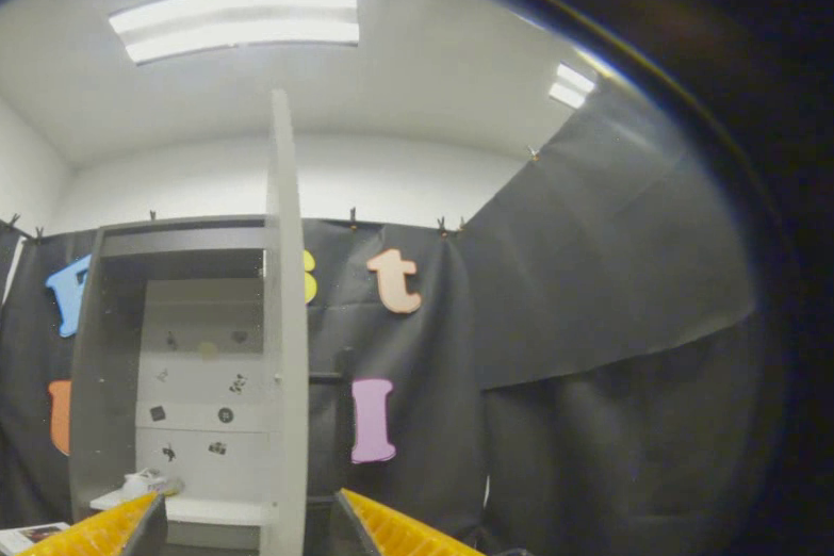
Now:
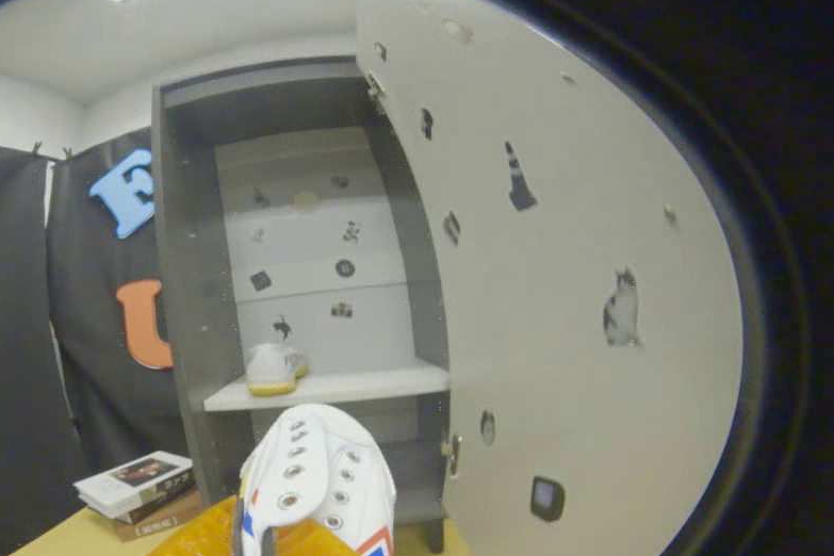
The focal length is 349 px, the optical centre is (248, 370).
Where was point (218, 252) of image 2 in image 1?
[128, 383]
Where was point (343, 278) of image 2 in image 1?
[223, 423]
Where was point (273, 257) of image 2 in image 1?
[170, 395]
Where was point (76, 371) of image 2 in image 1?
[4, 441]
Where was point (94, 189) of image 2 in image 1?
[50, 280]
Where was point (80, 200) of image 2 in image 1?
[36, 288]
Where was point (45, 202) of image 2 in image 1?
[8, 279]
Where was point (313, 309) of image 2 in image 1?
[195, 443]
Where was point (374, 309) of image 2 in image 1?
[242, 451]
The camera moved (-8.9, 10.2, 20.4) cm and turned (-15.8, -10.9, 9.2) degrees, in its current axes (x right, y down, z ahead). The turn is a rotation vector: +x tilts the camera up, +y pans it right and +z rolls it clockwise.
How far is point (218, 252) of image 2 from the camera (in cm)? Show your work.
In image 1: (128, 383)
Lens distortion: too large to triangulate
Estimated depth ≈ 61.1 cm
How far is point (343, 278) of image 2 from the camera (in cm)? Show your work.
In image 1: (223, 423)
Lens distortion: too large to triangulate
Estimated depth ≈ 63.6 cm
